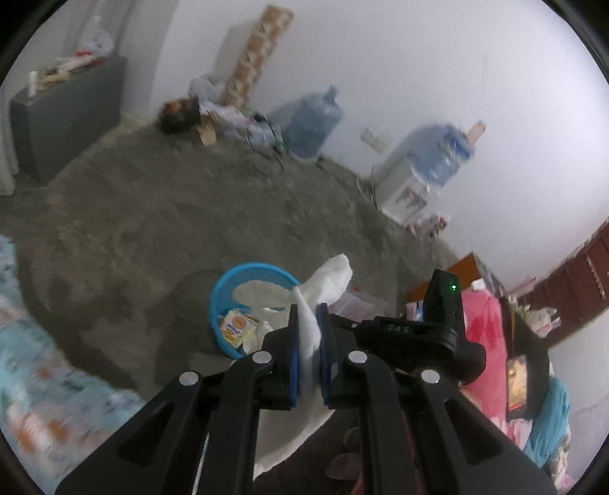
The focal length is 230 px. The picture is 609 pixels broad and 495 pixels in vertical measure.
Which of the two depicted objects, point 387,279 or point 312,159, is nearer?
point 387,279

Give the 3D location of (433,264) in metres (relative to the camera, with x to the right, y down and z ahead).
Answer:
(0.897, 0.056, 1.463)

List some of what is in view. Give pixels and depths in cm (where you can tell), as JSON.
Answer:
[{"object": "grey cabinet", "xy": [65, 115]}, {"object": "floral blue tablecloth", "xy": [41, 365]}, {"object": "crumpled white tissue", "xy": [327, 279]}, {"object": "blue trash basket", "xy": [222, 289]}, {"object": "bare grey concrete floor", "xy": [153, 206], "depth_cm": 69.1}, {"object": "yellow packet", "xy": [237, 324]}]

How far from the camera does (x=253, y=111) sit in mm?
1214

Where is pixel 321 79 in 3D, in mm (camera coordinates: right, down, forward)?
(96, -1020, 1073)

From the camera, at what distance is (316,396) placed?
8.4cm

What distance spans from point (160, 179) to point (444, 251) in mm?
1983

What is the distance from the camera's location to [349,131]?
131.0 cm

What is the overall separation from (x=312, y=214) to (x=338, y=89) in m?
0.797

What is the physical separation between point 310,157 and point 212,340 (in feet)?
3.804

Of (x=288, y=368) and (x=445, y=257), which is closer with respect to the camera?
(x=288, y=368)

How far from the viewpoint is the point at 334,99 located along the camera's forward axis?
1.092m

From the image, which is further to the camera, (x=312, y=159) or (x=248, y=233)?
(x=312, y=159)

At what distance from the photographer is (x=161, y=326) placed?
52.9 cm

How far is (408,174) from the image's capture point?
1251 mm

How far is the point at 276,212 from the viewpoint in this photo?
0.966 metres

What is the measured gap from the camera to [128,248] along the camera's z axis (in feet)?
1.888

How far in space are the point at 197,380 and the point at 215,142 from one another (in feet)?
3.999
